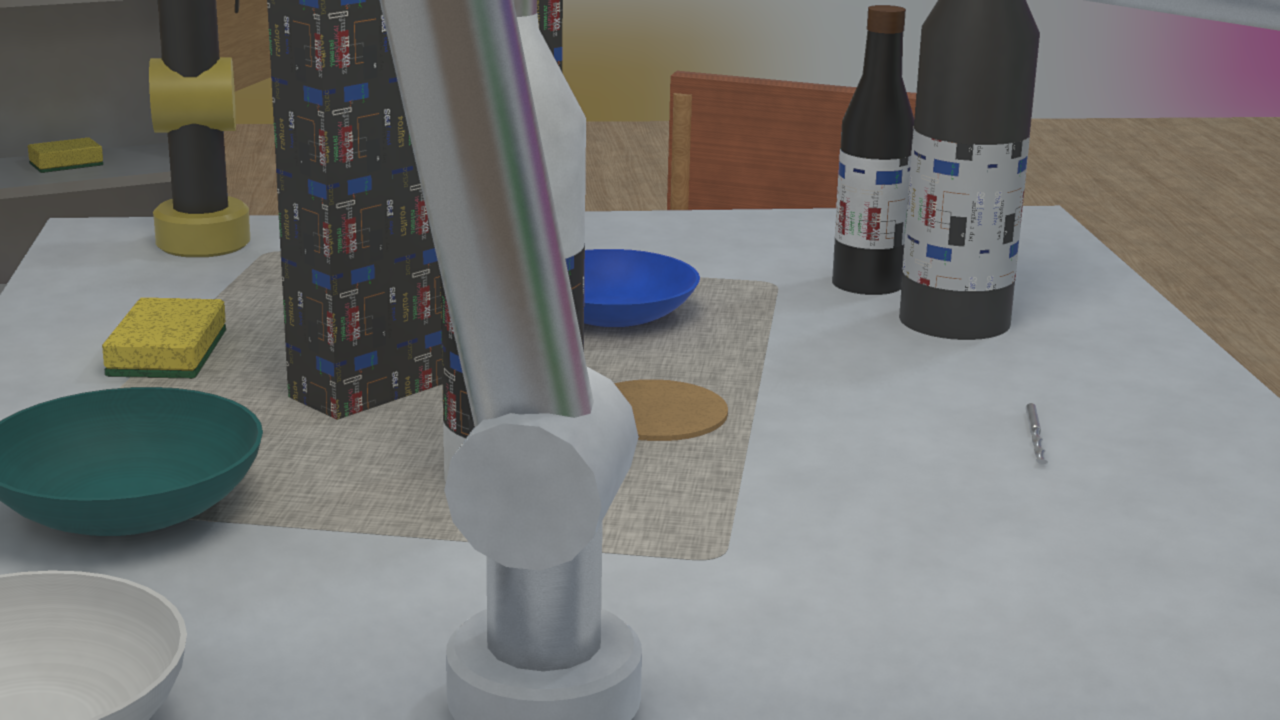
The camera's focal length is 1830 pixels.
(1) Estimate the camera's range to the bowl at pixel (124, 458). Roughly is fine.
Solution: About 4ft from the camera.
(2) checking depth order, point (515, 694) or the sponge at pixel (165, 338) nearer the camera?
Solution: Looks like point (515, 694).
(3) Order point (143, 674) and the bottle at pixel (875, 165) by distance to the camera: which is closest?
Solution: Point (143, 674) is nearer.
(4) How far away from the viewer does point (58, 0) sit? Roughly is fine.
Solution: About 9ft from the camera.
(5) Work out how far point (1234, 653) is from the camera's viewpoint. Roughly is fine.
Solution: Looks like 3ft.
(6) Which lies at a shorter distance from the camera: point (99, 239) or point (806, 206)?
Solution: Point (99, 239).
